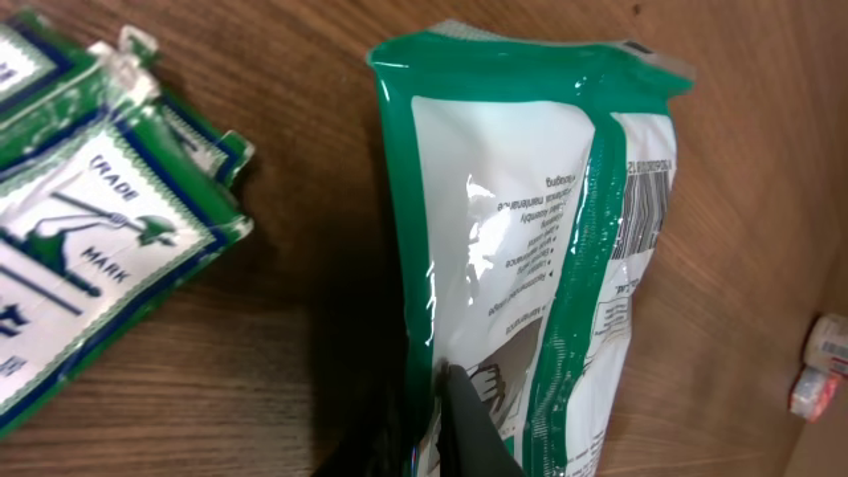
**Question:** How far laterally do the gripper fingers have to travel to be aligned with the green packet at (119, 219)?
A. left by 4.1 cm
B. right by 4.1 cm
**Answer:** A. left by 4.1 cm

